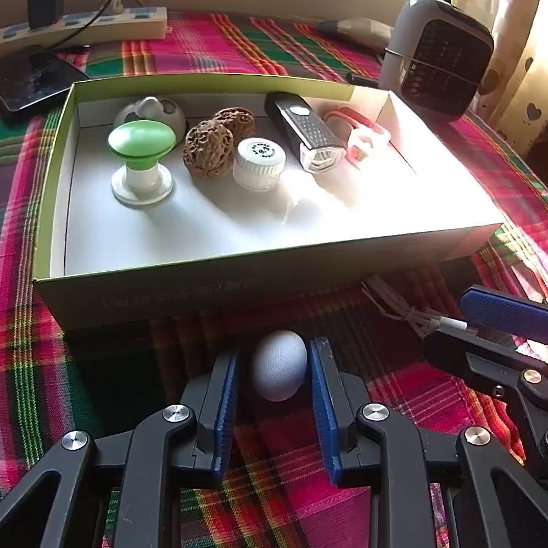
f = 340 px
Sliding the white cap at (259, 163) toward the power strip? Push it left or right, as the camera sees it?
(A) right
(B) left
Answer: (B) left
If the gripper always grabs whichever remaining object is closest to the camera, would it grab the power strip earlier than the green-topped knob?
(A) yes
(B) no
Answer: (B) no
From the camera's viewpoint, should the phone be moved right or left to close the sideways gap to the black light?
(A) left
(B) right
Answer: (B) right
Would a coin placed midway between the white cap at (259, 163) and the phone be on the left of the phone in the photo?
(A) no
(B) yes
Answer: (A) no
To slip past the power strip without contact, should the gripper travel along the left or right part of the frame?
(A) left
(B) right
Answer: (B) right
